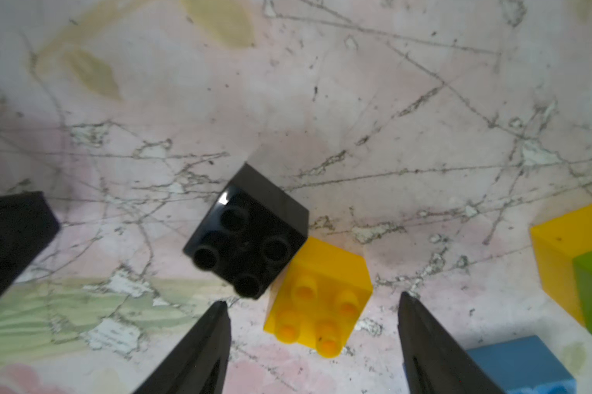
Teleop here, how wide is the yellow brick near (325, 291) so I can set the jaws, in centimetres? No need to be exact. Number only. 3
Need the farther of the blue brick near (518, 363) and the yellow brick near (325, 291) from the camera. blue brick
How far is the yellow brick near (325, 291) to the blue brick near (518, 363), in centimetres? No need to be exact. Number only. 10
